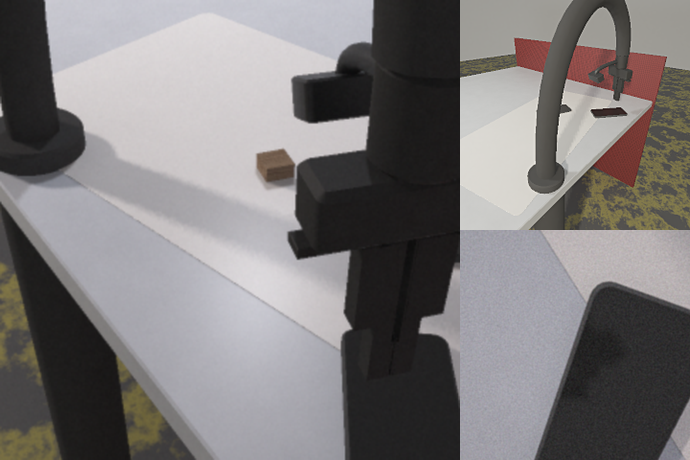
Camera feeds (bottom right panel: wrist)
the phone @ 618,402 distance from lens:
16.8 centimetres
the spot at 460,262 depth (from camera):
15.9 centimetres
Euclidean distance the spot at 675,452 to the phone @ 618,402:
5.6 centimetres
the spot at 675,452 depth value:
18.6 centimetres
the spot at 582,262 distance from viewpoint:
15.7 centimetres
